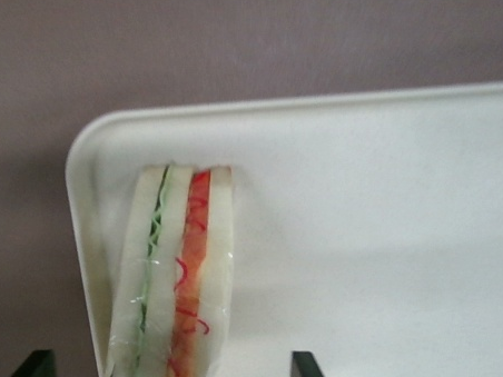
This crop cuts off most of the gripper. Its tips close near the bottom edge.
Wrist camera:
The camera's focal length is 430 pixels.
**Does the cream tray at pixel [384, 206] lie closer than 0.1 m to the tips of the claw?**
nope

**What left-right shift would put the TCP in line with the sandwich at pixel [173, 317] (meters)?**
0.003 left

**up or down in the cam view to aim at the sandwich at pixel [173, 317]**
up

**With 0.0073 m more along my pointing direction, would I still be short of the sandwich at pixel [173, 317]?**
yep

